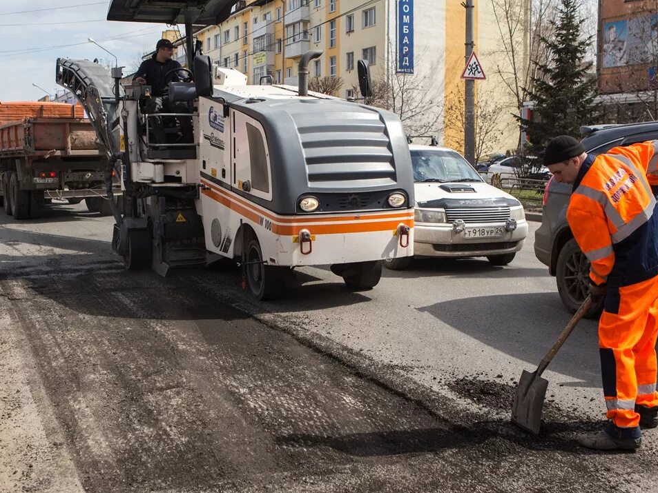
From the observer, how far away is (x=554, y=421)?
492cm

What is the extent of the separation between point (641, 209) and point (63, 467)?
3437 mm

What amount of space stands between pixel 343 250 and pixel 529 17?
30498 millimetres

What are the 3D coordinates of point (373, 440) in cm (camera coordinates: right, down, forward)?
(25, 111, 466)

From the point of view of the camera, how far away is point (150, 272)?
10646 millimetres

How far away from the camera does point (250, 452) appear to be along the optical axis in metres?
4.51

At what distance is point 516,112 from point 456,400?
143 ft

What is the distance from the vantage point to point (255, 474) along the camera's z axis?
4.22m

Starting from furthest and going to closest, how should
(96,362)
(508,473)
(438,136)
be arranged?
(438,136)
(96,362)
(508,473)

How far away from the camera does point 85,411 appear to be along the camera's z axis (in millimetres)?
5251

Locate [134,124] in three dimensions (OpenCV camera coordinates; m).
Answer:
(-2.54, -1.59, 10.73)

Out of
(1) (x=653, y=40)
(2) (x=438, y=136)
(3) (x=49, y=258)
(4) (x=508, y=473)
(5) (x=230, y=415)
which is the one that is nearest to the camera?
(4) (x=508, y=473)

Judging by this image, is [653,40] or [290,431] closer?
[290,431]

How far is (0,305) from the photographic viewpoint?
28.3 feet

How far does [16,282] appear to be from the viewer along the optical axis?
10004 mm

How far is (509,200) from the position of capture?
10.5 metres

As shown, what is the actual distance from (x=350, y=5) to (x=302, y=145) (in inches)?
1911

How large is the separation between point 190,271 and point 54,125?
751 centimetres

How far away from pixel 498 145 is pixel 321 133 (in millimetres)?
43197

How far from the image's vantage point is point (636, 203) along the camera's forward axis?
4.53m

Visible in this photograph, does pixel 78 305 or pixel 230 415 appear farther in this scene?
pixel 78 305

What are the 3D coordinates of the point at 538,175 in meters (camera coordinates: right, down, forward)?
(6.36, -2.16, 24.82)

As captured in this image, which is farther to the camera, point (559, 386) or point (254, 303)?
point (254, 303)
